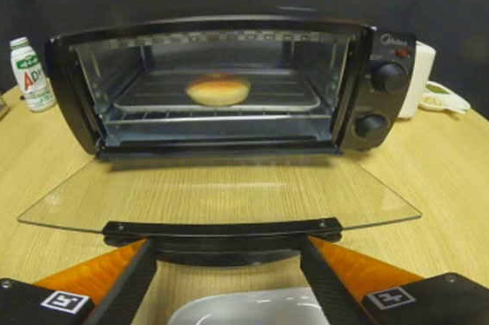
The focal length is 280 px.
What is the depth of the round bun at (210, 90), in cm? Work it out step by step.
Physical size ≈ 7.2 cm
Endpoints: (185, 90), (250, 90)
Size in the image = 250 - 185 = 65 px
Distance = focal length · physical size / size in the image = 280 · 7.2 / 65 = 31.0 cm
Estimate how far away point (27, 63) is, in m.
0.42
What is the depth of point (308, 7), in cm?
67.6
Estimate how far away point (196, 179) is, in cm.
33.4
